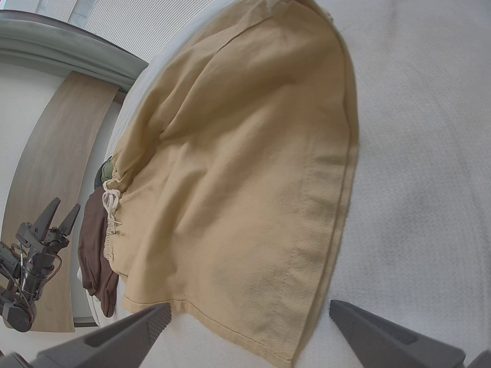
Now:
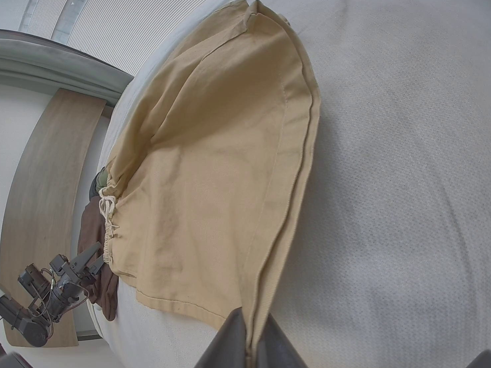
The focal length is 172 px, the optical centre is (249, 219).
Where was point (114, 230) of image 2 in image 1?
[116, 226]
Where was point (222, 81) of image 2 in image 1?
[251, 80]
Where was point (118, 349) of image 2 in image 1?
hidden
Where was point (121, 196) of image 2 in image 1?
[125, 191]
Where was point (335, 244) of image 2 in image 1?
[369, 300]
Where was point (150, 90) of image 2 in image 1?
[162, 81]
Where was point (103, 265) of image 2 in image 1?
[103, 260]
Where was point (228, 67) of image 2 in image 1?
[260, 63]
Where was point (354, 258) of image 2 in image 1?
[386, 316]
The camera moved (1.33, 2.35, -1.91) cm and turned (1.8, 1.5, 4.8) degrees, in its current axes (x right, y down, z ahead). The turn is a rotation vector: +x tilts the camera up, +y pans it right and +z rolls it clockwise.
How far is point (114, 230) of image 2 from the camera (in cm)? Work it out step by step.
Match in image 1: (116, 226)
Lens distortion: too large to triangulate
Estimated depth ≈ 30.5 cm
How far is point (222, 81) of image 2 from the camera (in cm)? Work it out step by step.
Match in image 1: (251, 80)
Lens distortion: too large to triangulate
Estimated depth ≈ 11.5 cm
